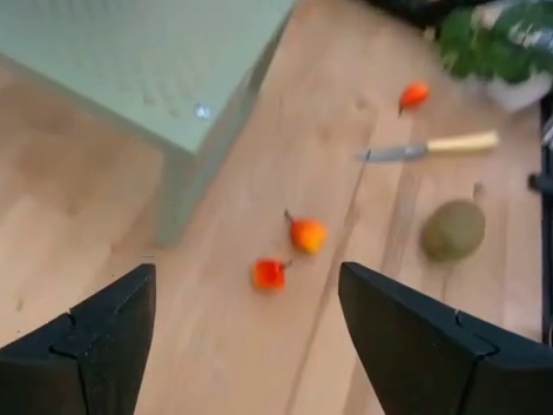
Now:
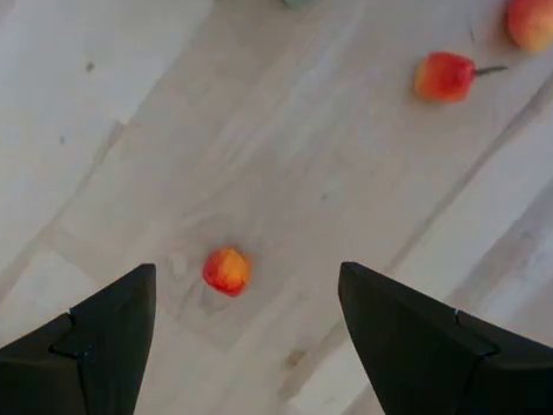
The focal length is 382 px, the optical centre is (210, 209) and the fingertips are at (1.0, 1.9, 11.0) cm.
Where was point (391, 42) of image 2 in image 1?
[231, 258]
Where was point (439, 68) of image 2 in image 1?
[262, 267]
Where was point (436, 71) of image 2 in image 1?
[261, 269]
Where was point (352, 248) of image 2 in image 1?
out of view
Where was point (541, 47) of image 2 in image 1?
[317, 249]
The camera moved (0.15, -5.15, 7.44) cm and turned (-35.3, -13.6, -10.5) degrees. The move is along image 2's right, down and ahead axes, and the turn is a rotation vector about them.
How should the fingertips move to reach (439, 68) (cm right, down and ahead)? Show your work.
In image 1: (262, 267)
Lens distortion: small
Without the rotation = (262, 267) rotated by (35.3, 13.6, 10.5) degrees = (383, 34)
Parallax in x = 383 − 439 = -56 px
Pixels from centre = 383 − 210 = 173 px
Depth = (focal length × move right − pixels from centre × move ahead) ÷ parallax = (382 × 0.15 − 173 × 7.44) ÷ (-56) = (57.3 − 1287.12) ÷ (-56) = -1229.82 ÷ (-56) = 22.0 cm
Right of the camera ≈ 13.4 cm
Down from the camera ≈ -8.2 cm
Offset = (right, down, depth) − fingertips = (13.4, -8.2, 22.0) − (1.0, 1.9, 11.0) = (12.4, -10.1, 11.0) cm
Is that point where the fingertips would close? no
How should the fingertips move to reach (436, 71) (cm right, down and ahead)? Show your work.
In image 1: (261, 269)
Lens distortion: small
Without the rotation = (261, 269) rotated by (35.3, 13.6, 10.5) degrees = (381, 36)
Parallax in x = 381 − 436 = -55 px
Pixels from centre = 381 − 210 = 171 px
Depth = (focal length × move right − pixels from centre × move ahead) ÷ parallax = (382 × 0.15 − 171 × 7.44) ÷ (-55) = (57.3 − 1272.24) ÷ (-55) = -1214.94 ÷ (-55) = 22.1 cm
Right of the camera ≈ 13.3 cm
Down from the camera ≈ -8.1 cm
Offset = (right, down, depth) − fingertips = (13.3, -8.1, 22.1) − (1.0, 1.9, 11.0) = (12.3, -10.0, 11.1) cm
Is that point where the fingertips would close? no
